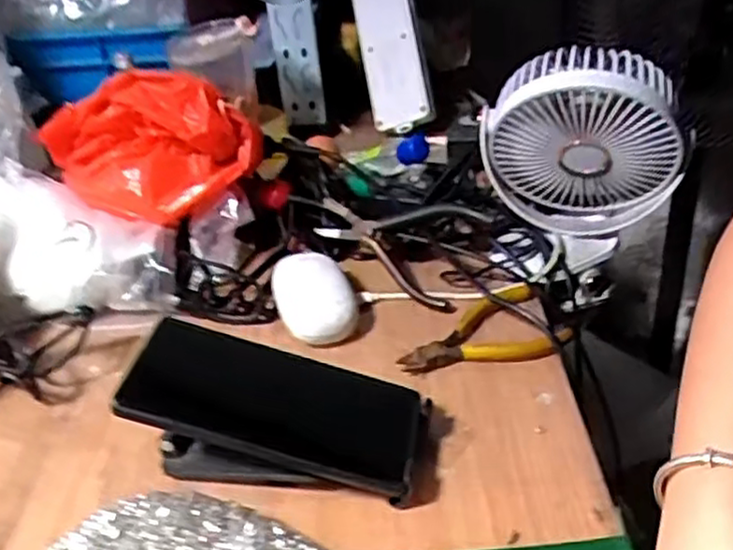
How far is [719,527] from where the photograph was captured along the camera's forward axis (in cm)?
26.4

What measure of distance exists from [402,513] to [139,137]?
38.0 cm

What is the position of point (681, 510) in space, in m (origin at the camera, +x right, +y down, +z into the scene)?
(0.124, 0.093, 0.284)

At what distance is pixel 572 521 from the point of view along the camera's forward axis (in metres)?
0.384

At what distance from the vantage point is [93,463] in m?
0.456

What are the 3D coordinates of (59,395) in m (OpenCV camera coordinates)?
(-0.211, 0.083, 0.521)

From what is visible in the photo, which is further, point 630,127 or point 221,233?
point 221,233

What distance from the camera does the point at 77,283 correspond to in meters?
0.565

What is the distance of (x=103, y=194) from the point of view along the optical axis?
0.609m

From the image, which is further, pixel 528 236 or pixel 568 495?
pixel 528 236

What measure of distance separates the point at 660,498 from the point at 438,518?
0.432 ft

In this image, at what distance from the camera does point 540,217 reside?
24.93 inches

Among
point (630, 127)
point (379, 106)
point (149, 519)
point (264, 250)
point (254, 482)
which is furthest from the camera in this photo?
point (379, 106)

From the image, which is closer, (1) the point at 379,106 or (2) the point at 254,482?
(2) the point at 254,482

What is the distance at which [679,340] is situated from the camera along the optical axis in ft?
4.518

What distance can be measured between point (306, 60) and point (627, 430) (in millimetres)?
547

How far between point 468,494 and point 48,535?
0.761ft

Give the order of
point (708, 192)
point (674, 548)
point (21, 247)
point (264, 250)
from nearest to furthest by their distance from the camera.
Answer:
point (674, 548) → point (21, 247) → point (264, 250) → point (708, 192)

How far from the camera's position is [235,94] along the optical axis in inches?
30.22

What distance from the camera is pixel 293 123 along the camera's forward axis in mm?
889

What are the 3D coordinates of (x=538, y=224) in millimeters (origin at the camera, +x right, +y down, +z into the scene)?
(148, -43, 624)

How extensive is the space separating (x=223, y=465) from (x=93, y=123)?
34.5 cm

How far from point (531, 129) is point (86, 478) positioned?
0.388 metres
